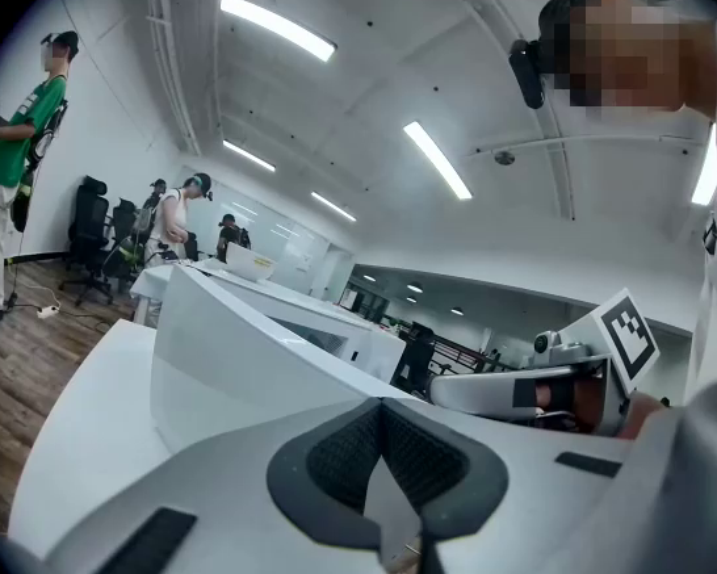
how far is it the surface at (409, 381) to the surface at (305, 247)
4531 mm

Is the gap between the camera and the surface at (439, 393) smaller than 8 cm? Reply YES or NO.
NO

